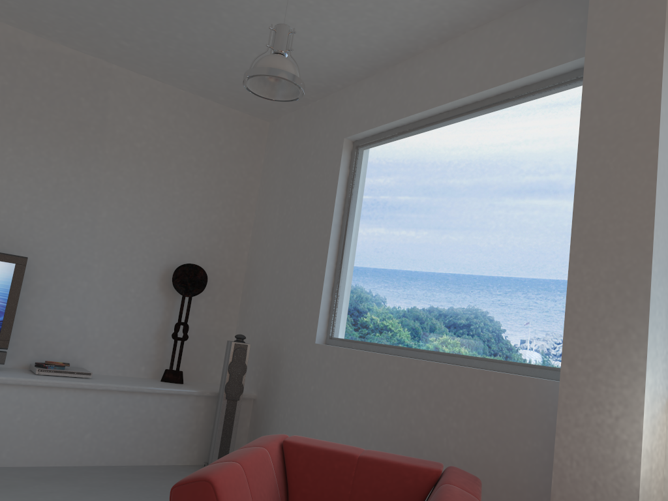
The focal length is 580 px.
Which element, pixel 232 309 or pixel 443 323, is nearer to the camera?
pixel 443 323

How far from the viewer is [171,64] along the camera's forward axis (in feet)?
17.3

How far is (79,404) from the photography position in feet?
15.0

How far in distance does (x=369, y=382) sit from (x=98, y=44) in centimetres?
372

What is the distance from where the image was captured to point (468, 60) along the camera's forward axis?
4.01m

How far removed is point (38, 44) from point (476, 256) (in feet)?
13.7

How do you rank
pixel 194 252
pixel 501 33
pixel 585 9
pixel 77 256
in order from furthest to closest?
pixel 194 252
pixel 77 256
pixel 501 33
pixel 585 9

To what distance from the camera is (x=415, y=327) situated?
4.08 m

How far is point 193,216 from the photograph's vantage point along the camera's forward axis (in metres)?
5.83

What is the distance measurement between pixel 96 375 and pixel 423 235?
10.4ft

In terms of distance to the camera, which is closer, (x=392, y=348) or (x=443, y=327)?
(x=443, y=327)

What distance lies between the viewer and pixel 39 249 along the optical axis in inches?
197

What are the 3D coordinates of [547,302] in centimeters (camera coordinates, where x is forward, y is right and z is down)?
(327, 121, 29)

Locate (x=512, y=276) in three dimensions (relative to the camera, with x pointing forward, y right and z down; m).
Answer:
(3.50, 1.08, 0.16)

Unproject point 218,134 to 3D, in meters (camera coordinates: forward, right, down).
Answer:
(6.02, -1.21, -1.21)

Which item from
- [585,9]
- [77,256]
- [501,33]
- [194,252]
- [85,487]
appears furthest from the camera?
[194,252]

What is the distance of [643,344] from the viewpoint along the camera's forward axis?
2480mm

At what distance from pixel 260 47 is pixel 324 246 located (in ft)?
5.64

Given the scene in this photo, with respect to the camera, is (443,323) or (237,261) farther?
(237,261)

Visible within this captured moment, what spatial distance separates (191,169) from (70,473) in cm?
296

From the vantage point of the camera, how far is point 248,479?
2422 mm

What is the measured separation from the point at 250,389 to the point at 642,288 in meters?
3.89

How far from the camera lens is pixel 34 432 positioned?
14.4ft
